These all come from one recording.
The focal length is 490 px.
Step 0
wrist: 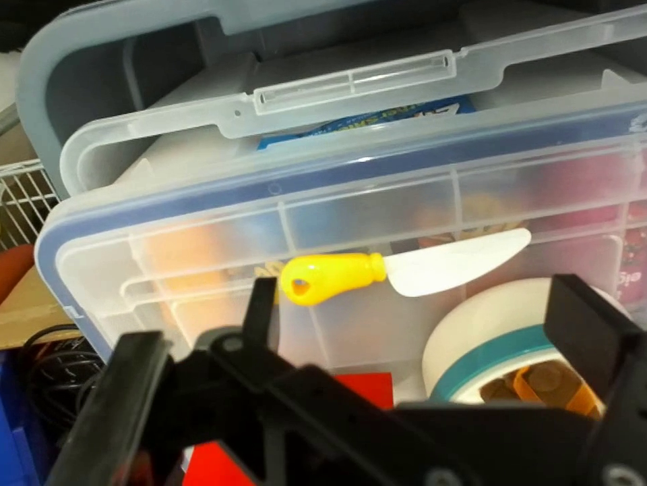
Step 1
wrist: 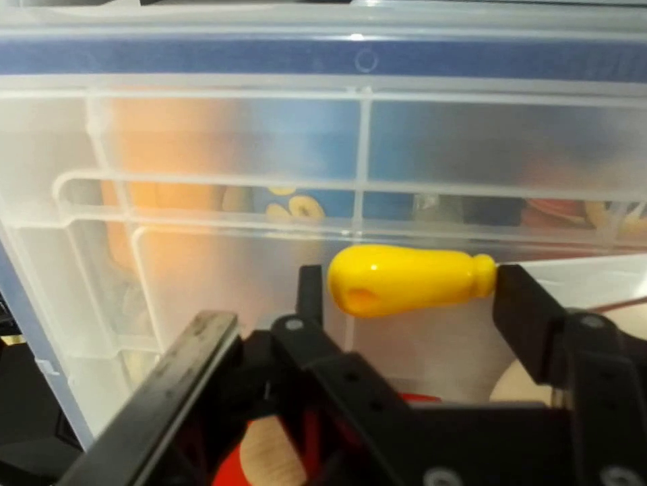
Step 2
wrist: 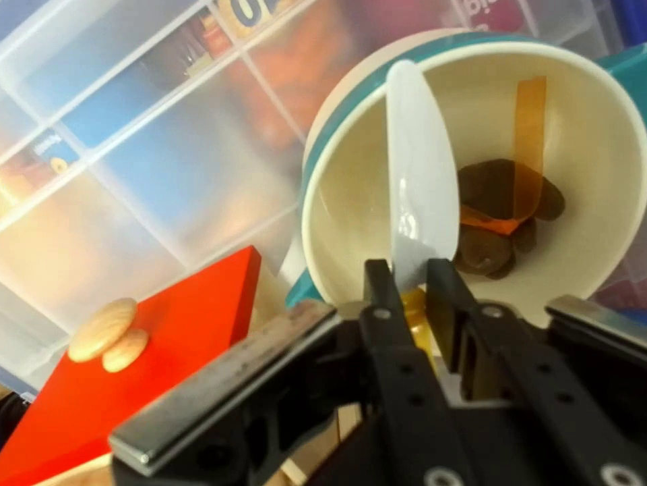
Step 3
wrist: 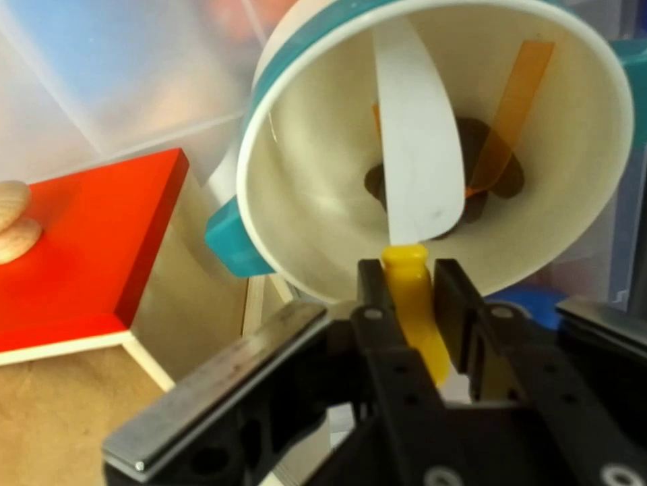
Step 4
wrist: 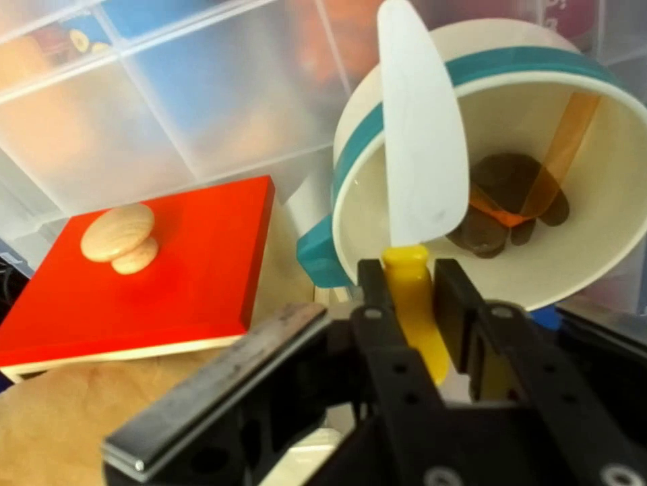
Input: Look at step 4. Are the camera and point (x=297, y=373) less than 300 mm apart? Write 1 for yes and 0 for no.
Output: 1
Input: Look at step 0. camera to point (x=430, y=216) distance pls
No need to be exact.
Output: around 250 mm
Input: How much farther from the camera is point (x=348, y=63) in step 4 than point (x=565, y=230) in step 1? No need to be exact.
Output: 46 mm
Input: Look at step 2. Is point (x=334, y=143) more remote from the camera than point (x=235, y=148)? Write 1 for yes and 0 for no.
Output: 0
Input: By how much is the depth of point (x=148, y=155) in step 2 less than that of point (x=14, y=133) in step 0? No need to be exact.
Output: 689 mm
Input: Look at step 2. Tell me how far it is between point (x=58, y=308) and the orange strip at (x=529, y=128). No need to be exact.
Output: around 248 mm
